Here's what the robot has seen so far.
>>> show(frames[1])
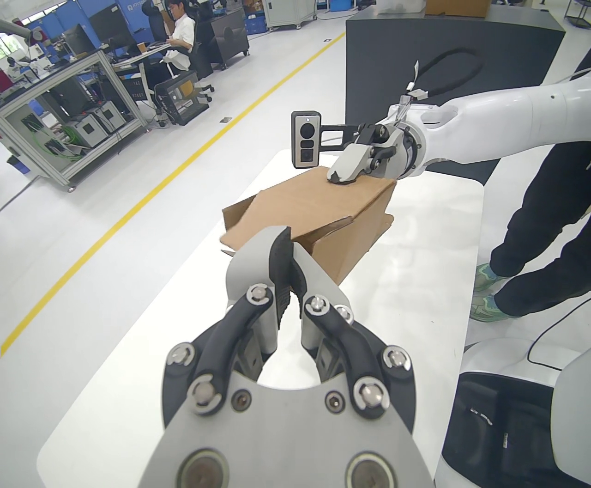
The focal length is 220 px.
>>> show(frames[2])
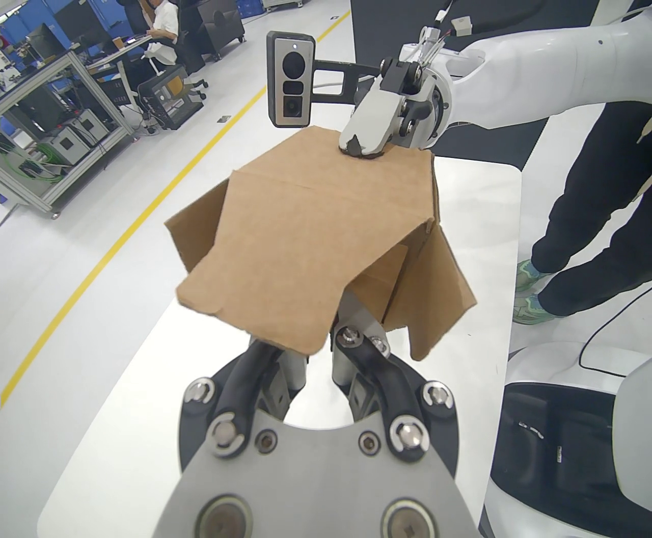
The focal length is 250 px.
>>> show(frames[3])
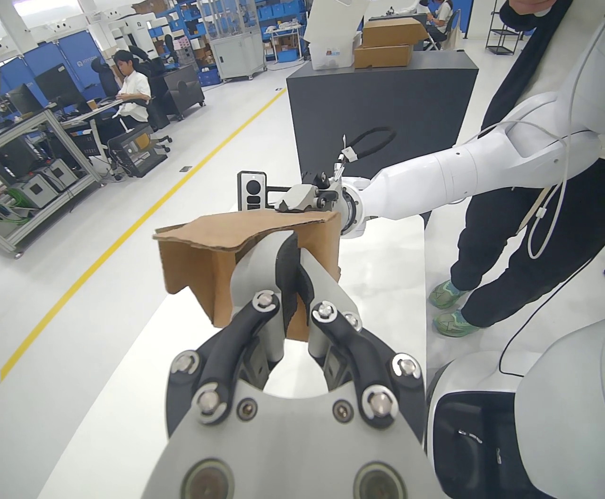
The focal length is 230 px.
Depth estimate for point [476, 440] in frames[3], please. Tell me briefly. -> The camera is 59cm from point [476, 440] in frames[3].
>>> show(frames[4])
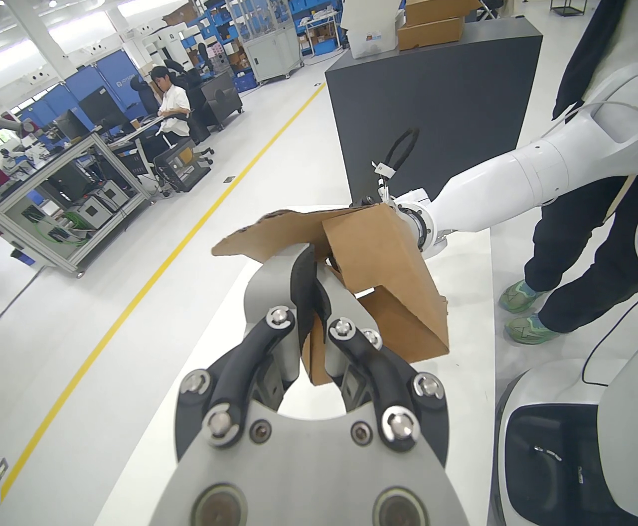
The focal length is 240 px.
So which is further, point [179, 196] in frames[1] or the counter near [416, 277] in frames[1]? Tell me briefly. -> Point [179, 196] in frames[1] lies farther out.
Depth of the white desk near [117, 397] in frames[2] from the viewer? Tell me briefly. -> 42cm, roughly.
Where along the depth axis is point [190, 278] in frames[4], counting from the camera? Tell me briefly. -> Around 178cm.
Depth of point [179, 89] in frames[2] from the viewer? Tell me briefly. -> It's about 239cm away.
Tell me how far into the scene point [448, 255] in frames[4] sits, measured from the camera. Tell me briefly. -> Close to 51cm.
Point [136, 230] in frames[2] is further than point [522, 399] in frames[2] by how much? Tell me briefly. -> Around 110cm deeper.
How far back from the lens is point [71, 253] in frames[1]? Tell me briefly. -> Its depth is about 166cm.
